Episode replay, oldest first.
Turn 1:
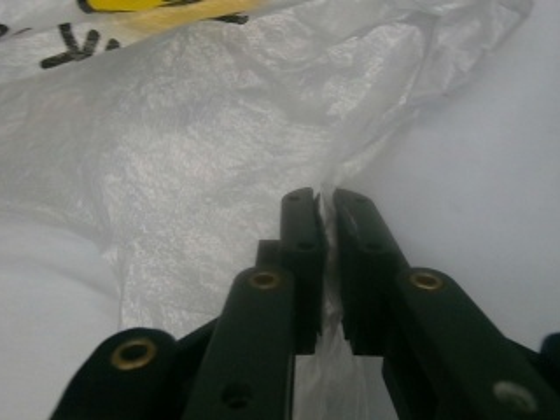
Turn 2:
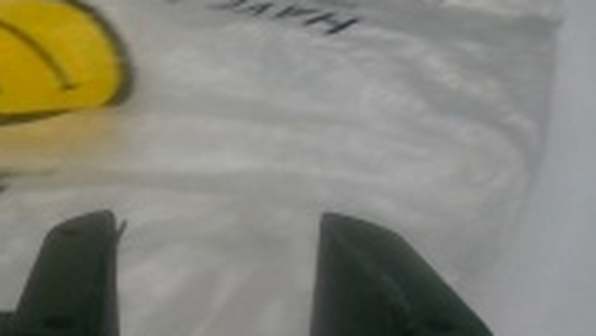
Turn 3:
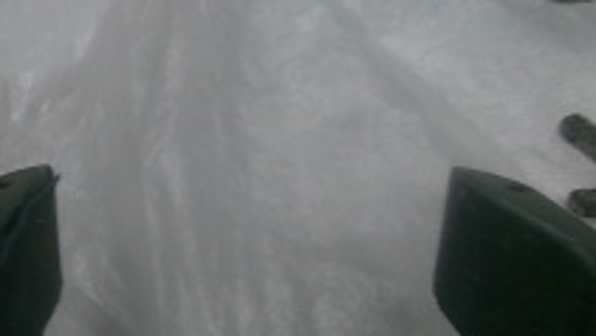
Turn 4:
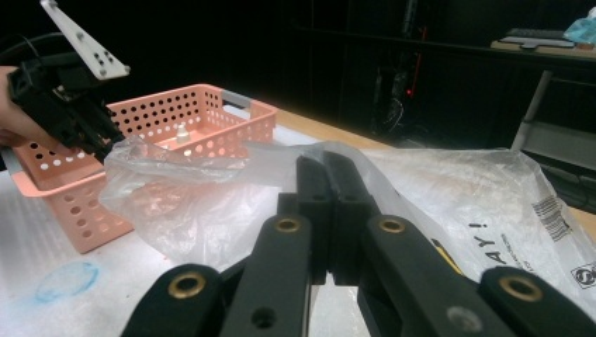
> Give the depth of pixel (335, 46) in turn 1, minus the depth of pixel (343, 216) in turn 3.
5.0cm
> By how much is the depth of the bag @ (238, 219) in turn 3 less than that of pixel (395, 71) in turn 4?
175.0cm
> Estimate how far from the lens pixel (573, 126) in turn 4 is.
127.9cm
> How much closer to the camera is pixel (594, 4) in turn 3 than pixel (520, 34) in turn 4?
91.3cm
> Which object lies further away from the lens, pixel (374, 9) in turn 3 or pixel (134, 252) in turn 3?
pixel (374, 9) in turn 3
